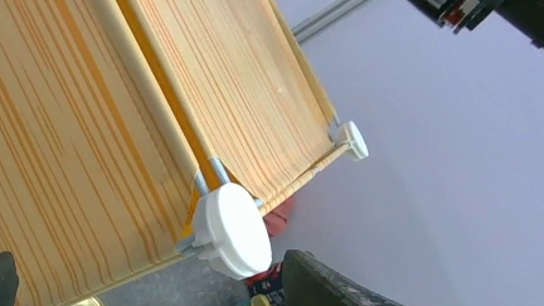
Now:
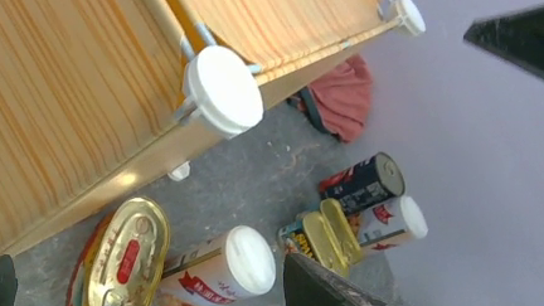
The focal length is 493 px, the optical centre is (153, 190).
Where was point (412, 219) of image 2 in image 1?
out of view
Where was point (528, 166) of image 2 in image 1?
[430, 273]
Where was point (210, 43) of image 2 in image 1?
[225, 180]
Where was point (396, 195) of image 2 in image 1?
hidden
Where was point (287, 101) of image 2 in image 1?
hidden
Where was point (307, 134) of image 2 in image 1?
hidden
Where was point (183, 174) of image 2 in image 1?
hidden
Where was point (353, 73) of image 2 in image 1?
hidden
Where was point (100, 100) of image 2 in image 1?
[90, 216]
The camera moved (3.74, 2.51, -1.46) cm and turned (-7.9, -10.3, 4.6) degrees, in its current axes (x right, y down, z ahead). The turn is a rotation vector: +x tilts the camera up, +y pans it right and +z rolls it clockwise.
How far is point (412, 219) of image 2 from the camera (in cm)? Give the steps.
Match in image 1: out of view, so can't triangulate
Estimated depth: about 70.2 cm
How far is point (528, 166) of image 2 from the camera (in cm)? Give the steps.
Match in image 1: (430, 273)
Lens distortion: too large to triangulate
Estimated depth: about 77.3 cm
